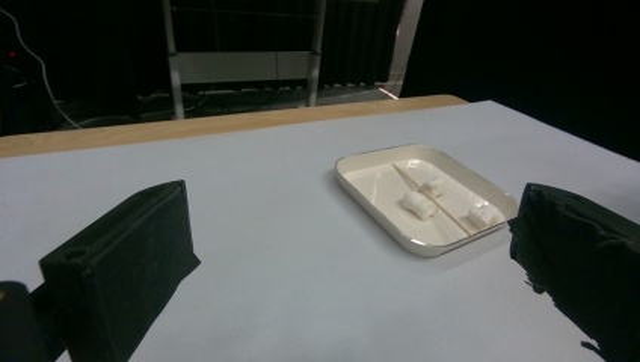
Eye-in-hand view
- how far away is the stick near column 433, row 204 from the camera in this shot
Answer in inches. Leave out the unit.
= 12.5
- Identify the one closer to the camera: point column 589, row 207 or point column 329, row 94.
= point column 589, row 207
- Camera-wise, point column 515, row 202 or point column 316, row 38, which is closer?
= point column 515, row 202
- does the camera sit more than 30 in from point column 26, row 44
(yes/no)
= Yes
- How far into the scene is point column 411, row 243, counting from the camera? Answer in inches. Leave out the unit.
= 10.4
